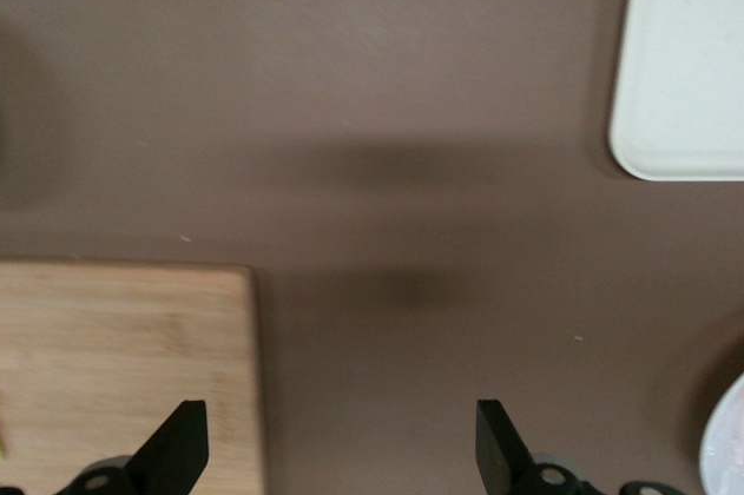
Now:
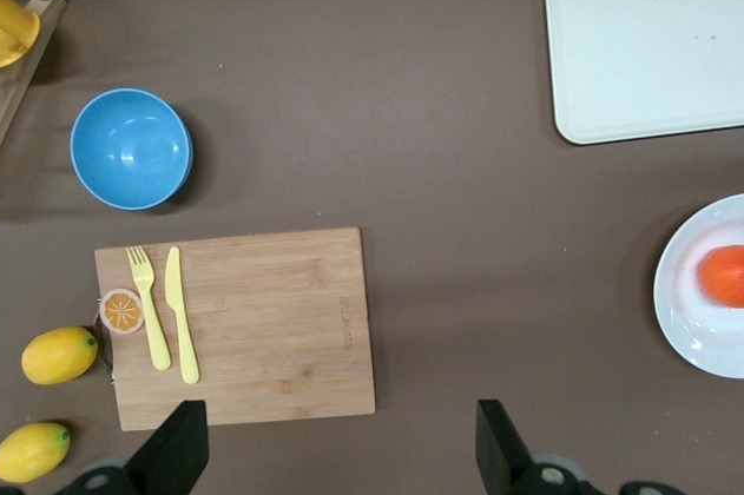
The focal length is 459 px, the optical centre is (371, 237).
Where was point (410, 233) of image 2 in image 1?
[333, 289]
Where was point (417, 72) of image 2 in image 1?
[371, 8]
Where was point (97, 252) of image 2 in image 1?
out of view
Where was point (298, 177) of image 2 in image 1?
[149, 177]
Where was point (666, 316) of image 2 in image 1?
[711, 456]
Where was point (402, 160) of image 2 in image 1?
[328, 170]
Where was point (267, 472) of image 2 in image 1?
out of view
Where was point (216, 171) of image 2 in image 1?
[5, 150]
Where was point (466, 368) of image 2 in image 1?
[398, 477]
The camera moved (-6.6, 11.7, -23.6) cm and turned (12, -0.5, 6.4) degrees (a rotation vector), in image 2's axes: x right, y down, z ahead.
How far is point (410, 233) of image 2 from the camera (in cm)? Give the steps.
Same point in image 1: (333, 289)
Lens distortion: small
Corrected for the turn = (333, 289) rotated by (-12, 0.5, -6.4) degrees = (347, 394)
Disparity in y = 394 - 233 = 161 px
Pixels from centre = 394 - 237 = 157 px
Depth = (focal length × move down - pixels from centre × move ahead) / disparity = (459 × 11.7 - 157 × (-23.6)) / 161 = (5370.3 - (-3705.2)) / 161 = 9075.5 / 161 = 56.4 cm
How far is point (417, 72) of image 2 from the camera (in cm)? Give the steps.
Same point in image 1: (371, 8)
Lens distortion: small
Corrected for the turn = (371, 8) rotated by (-12, 0.5, -6.4) degrees = (356, 119)
Disparity in x = 356 - 417 = -61 px
Pixels from centre = 356 - 371 = -15 px
Depth = (focal length × move right - pixels from centre × move ahead) / disparity = (459 × (-6.6) - (-15) × (-23.6)) / (-61) = (-3029.4 - 354) / (-61) = -3383.4 / (-61) = 55.5 cm
